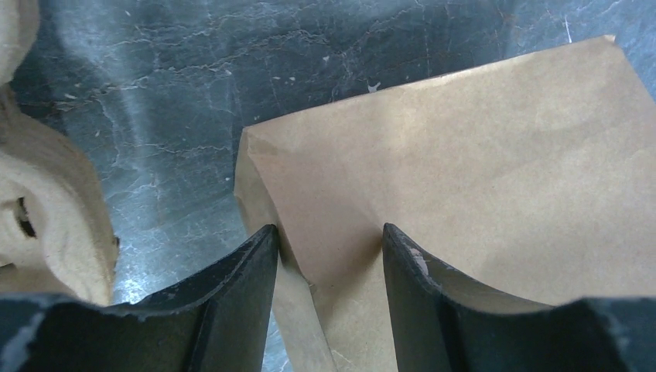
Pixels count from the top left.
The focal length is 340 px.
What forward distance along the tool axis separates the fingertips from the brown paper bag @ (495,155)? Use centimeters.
3.3 centimetres in the pointing direction.
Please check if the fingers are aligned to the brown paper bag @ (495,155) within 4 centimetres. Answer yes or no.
no
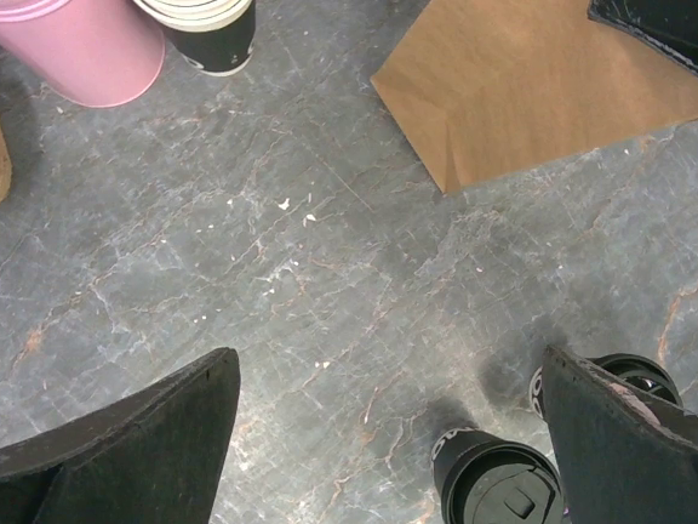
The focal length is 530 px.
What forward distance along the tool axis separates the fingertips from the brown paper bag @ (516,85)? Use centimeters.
19.4 centimetres in the pointing direction.
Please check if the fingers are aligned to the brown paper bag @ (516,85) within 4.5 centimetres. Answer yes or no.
no
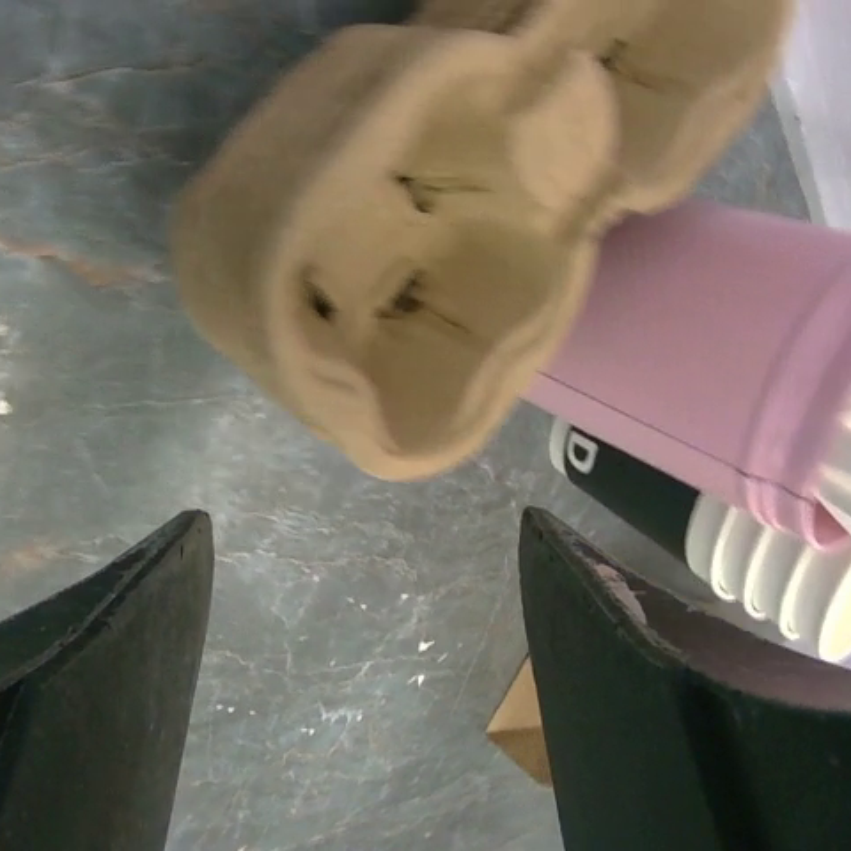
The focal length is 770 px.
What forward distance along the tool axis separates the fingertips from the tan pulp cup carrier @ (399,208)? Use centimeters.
11.9 centimetres in the pointing direction.
